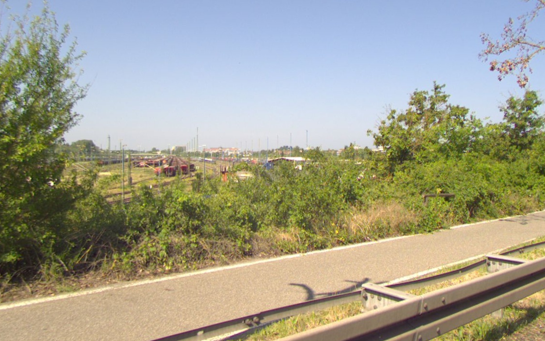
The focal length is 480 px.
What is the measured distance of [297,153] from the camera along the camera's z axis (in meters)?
9.95

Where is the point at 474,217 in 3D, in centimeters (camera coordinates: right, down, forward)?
(545, 123, 1320)

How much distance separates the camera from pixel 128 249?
6076mm

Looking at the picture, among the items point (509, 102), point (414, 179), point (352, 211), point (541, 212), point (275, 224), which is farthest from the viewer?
point (509, 102)

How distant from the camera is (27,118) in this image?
505 cm

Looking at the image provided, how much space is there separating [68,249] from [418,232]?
7.33 m

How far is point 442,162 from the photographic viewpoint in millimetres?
17863

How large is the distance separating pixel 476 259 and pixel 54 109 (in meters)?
6.38

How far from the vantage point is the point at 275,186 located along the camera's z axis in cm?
843

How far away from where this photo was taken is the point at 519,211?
53.2 feet

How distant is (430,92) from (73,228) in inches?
1055

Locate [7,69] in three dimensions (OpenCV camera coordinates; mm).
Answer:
(-2777, -1017, 4907)

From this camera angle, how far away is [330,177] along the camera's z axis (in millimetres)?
10957

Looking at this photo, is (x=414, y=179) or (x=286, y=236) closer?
(x=286, y=236)

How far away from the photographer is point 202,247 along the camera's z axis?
6488 mm

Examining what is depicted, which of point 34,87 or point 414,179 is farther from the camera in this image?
point 414,179

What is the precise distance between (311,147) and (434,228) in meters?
3.30

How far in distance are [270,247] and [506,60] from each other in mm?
7378

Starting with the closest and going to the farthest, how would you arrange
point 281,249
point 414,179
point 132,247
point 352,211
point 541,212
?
point 132,247, point 281,249, point 352,211, point 414,179, point 541,212

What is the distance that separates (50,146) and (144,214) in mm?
1467

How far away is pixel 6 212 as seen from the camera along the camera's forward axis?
15.7 ft

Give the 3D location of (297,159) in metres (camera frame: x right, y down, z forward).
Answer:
(0.51, -0.21, 10.09)
